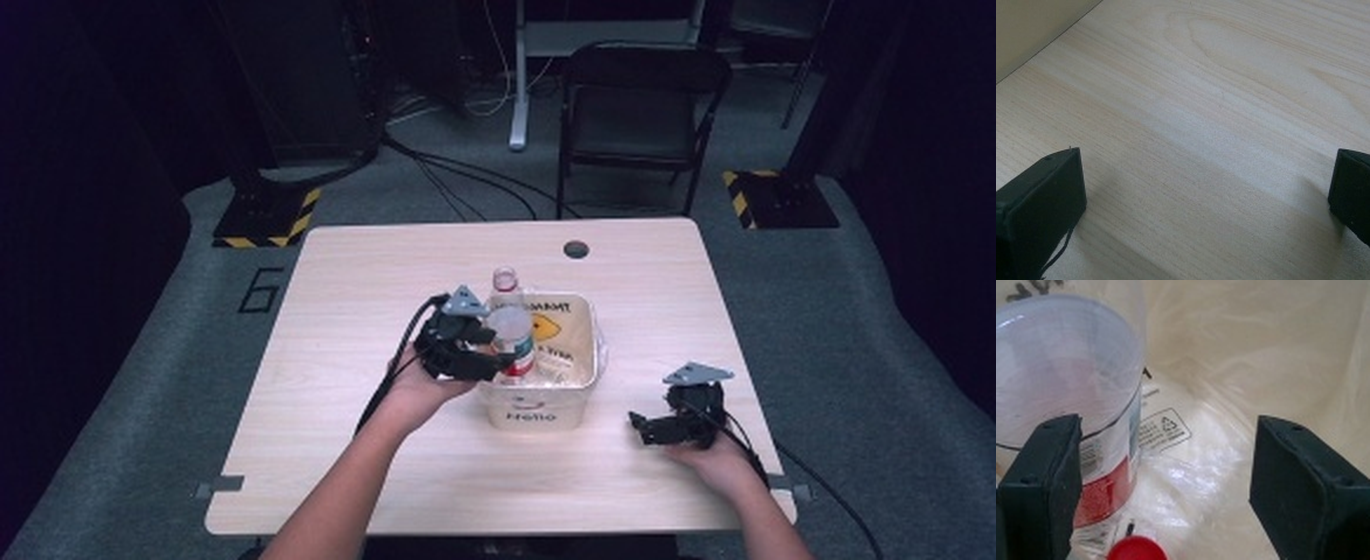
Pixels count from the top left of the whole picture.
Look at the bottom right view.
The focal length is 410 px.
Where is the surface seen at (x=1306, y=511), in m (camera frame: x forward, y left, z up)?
(0.083, -0.024, -0.018)

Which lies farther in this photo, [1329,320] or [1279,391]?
[1279,391]

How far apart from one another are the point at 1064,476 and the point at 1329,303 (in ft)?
0.50

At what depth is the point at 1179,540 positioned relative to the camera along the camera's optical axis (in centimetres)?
23.4

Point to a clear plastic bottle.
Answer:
(1027, 363)

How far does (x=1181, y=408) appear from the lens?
27.7 centimetres

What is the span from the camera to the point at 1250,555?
0.24 metres

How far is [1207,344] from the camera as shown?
24.5 centimetres

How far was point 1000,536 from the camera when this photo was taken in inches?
2.35

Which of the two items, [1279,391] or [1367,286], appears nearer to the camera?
[1367,286]

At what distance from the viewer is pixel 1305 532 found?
0.08 metres

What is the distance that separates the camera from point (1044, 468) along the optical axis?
0.07 m

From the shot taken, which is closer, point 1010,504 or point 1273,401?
point 1010,504

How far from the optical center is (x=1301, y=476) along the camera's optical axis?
0.09 meters

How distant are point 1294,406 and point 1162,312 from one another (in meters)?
0.09

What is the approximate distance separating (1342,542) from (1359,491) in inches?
0.41

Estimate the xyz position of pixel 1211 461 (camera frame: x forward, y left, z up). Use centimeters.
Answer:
(26.1, -1.7, -2.6)

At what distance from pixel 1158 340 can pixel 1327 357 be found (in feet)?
0.34
